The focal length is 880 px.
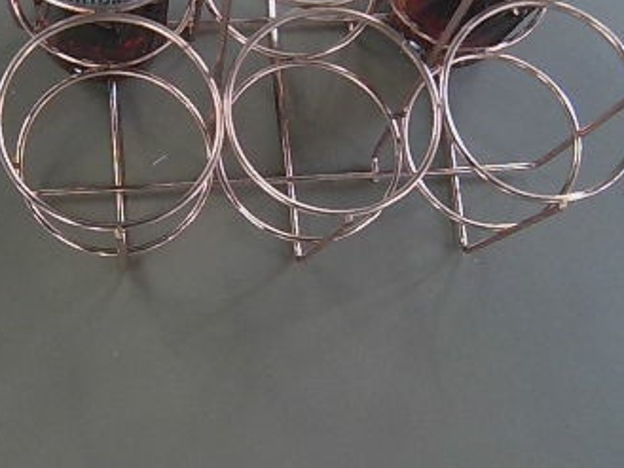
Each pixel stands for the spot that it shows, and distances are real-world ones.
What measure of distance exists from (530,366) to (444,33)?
0.540 ft

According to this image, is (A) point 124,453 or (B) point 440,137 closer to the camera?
(A) point 124,453

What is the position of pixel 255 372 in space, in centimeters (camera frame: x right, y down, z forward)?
(-2.7, 6.5, 41.4)

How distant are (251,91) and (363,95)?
56mm

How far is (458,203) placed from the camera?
44.2cm

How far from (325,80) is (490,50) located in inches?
3.21

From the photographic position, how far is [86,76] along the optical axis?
0.409m

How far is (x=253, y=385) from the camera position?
41.3 centimetres

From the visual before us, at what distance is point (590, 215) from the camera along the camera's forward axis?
1.490 feet

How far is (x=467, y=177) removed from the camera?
447mm

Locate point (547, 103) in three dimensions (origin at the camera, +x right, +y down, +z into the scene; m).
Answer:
(0.119, -0.067, 0.461)

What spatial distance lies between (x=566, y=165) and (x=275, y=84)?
5.99 inches

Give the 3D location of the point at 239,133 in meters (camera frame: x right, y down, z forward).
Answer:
(-0.035, -0.049, 0.433)

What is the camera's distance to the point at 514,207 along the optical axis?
17.67 inches

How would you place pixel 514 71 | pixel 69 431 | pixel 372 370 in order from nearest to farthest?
pixel 69 431
pixel 372 370
pixel 514 71

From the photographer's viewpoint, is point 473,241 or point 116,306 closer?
point 116,306

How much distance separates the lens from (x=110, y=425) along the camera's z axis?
400 mm

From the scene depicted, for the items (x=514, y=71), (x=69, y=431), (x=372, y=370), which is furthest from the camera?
(x=514, y=71)

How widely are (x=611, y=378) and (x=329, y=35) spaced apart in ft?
0.720

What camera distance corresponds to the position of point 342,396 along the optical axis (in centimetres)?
41.9

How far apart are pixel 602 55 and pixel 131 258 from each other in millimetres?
263

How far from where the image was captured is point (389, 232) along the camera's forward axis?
1.431ft
